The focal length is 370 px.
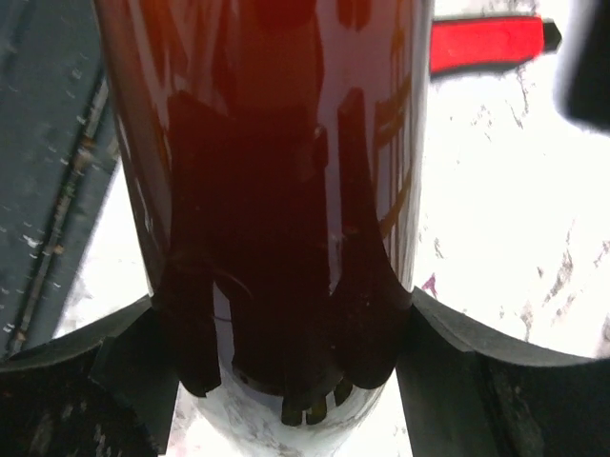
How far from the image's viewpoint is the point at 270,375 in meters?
0.09

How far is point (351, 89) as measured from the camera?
0.06m

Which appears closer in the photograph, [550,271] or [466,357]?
[466,357]

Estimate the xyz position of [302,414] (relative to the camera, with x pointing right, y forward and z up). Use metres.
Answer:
(-0.001, 0.098, -0.048)

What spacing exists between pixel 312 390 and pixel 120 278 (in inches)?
6.70

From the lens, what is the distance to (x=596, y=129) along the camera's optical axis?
25.9 cm

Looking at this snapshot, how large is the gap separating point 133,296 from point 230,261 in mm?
176

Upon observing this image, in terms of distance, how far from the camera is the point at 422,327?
0.311 ft

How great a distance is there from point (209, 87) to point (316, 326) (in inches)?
2.08

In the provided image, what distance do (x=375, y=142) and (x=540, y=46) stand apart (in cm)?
22.8

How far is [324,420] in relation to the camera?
4.02 inches

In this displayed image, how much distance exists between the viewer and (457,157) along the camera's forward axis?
244 millimetres

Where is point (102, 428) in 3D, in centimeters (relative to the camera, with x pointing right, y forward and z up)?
(-4.2, 7.5, -4.0)

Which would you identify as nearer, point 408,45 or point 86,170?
point 408,45

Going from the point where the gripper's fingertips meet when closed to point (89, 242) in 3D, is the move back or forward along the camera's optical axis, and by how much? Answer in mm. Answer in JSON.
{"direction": "forward", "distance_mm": 65}

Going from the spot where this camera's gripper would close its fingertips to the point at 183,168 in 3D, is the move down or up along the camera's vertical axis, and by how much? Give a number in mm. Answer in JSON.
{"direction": "up", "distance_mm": 31}

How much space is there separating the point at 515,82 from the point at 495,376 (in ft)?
0.81

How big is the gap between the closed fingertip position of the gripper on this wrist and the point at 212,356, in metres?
0.06

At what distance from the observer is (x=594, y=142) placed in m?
0.26

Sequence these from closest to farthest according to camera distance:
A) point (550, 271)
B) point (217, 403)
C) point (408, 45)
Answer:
point (408, 45)
point (217, 403)
point (550, 271)

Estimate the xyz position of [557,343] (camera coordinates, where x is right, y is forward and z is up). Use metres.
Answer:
(0.189, 0.280, -0.085)

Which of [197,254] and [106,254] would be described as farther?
[106,254]

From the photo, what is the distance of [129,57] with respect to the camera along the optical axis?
0.06 meters

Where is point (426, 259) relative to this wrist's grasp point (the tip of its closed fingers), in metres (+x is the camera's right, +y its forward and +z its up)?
(0.086, 0.102, 0.000)

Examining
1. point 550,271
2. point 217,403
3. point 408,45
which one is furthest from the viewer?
point 550,271

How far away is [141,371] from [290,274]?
48 millimetres

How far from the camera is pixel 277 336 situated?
0.272 ft
